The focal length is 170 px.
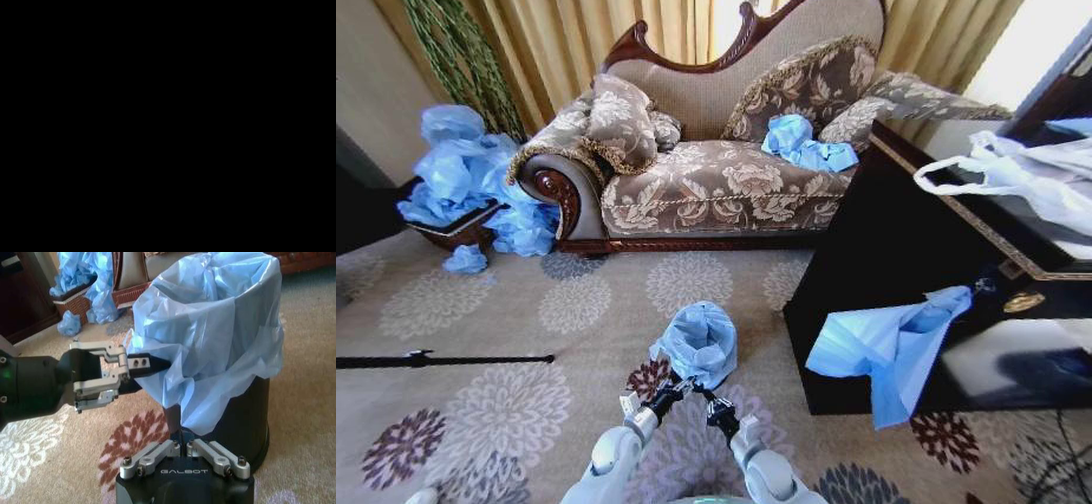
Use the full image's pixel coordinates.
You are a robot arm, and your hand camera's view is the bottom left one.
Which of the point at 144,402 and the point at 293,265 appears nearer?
the point at 144,402

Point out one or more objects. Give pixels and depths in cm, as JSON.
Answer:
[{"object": "light blue garbage bag", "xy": [221, 320], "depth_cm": 18.9}, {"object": "small black trash bin", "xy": [246, 420], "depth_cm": 27.7}]

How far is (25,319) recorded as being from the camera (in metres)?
1.755

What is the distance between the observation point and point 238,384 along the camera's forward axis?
207mm

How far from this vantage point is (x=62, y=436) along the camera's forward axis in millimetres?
555

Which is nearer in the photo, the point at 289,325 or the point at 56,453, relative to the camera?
the point at 56,453

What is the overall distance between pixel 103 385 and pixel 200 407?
4.63 inches

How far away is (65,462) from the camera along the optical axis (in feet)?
1.567

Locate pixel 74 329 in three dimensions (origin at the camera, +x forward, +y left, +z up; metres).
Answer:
(1.262, 0.711, 0.286)

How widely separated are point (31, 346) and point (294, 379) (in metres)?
1.836

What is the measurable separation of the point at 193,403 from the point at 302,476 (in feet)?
0.796

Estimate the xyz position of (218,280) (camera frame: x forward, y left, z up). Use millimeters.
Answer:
(305, -88, 135)

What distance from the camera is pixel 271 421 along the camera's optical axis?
382 millimetres

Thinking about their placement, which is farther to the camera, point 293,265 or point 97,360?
point 293,265

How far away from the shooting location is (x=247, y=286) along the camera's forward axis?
0.927 feet

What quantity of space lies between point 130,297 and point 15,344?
1521 mm

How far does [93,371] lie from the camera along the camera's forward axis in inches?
6.81

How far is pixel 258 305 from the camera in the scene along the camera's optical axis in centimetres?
19.5
